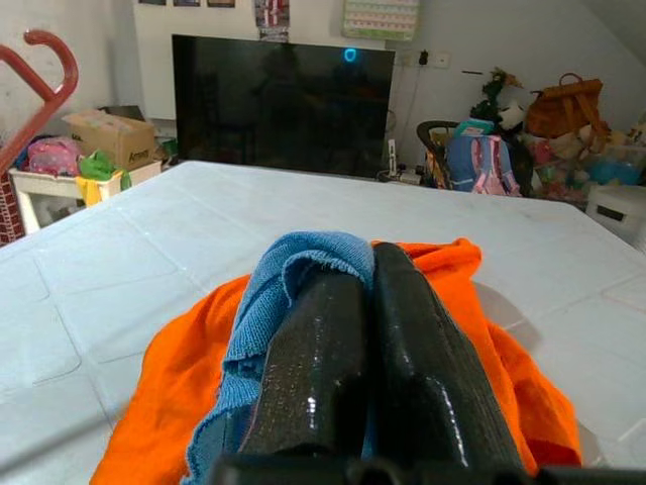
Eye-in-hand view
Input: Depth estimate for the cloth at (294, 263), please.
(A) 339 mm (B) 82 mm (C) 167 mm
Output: B
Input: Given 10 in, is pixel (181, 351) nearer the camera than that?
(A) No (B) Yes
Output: B
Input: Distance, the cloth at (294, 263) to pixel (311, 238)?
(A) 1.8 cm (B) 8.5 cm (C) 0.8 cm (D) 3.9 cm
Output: C
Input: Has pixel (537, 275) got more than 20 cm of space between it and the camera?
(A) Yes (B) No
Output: A
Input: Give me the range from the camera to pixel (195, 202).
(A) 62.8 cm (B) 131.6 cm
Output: A
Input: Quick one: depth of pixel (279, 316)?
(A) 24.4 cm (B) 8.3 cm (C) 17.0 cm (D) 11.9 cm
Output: B
